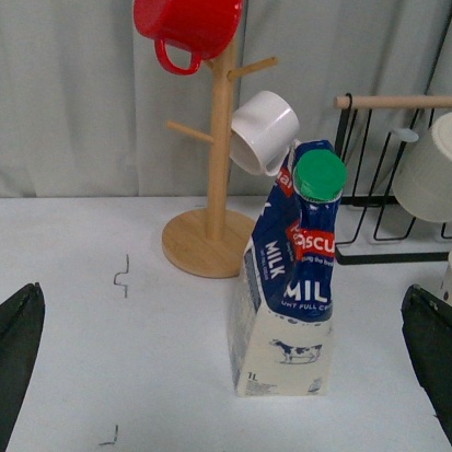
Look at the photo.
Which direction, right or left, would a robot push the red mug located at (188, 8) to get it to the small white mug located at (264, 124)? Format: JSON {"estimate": "right"}
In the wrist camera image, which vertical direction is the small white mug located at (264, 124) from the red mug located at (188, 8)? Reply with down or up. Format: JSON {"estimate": "down"}
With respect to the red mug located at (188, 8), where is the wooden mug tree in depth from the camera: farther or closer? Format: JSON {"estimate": "farther"}
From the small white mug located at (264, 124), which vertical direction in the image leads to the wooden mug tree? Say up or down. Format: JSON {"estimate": "down"}
